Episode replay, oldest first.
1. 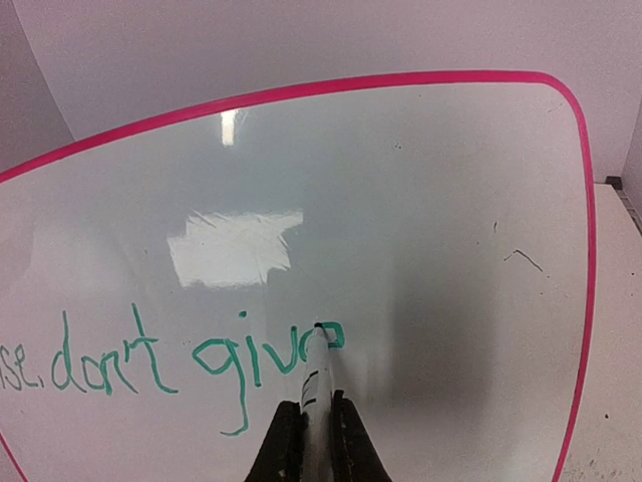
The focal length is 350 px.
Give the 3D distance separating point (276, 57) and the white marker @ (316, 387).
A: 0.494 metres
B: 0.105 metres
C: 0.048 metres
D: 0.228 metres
A
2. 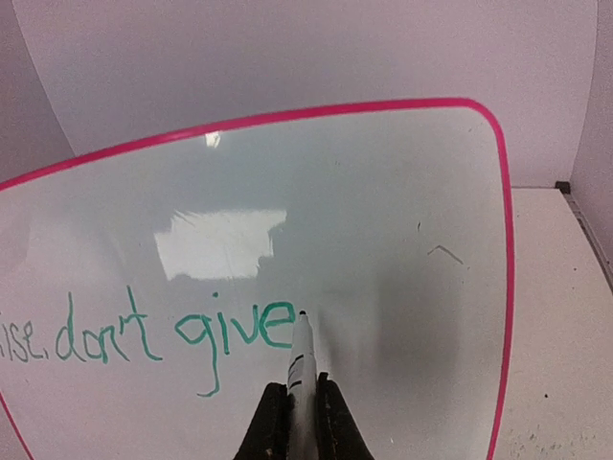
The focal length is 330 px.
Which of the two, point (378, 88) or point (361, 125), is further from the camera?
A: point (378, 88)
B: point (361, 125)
A
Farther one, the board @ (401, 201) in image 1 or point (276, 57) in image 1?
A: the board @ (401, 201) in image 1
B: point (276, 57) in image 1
B
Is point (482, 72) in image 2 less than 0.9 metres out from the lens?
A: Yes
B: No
A
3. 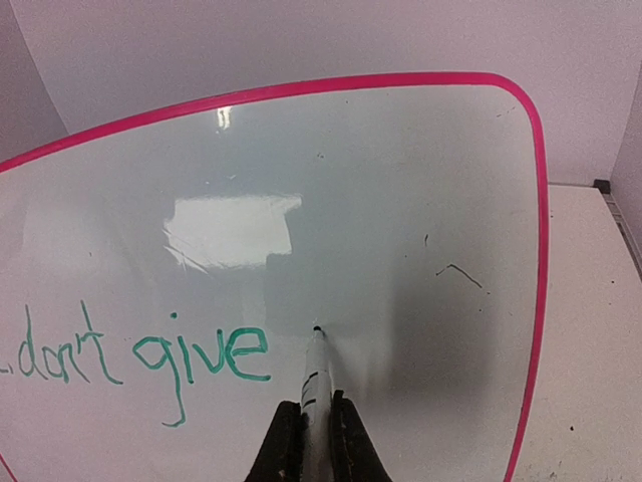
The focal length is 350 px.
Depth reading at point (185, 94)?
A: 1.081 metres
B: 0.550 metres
B
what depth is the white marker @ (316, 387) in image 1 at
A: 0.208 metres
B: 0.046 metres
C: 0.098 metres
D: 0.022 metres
C
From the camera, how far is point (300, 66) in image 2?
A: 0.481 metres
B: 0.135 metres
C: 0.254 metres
A
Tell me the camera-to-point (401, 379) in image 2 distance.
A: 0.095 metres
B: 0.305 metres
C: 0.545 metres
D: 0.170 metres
D
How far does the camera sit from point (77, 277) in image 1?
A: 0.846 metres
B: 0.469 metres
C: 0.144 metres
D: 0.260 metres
C
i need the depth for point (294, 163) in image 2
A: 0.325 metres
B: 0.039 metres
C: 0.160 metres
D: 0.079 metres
C
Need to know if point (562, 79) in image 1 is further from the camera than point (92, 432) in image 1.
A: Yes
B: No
A
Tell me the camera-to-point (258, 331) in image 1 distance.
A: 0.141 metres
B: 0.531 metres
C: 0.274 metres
A
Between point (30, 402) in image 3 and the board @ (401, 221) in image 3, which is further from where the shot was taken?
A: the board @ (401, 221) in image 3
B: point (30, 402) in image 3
B
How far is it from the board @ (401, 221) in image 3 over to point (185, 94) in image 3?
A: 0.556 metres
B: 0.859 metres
A
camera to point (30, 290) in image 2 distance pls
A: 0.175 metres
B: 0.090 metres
A
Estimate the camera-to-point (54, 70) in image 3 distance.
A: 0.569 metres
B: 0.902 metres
A
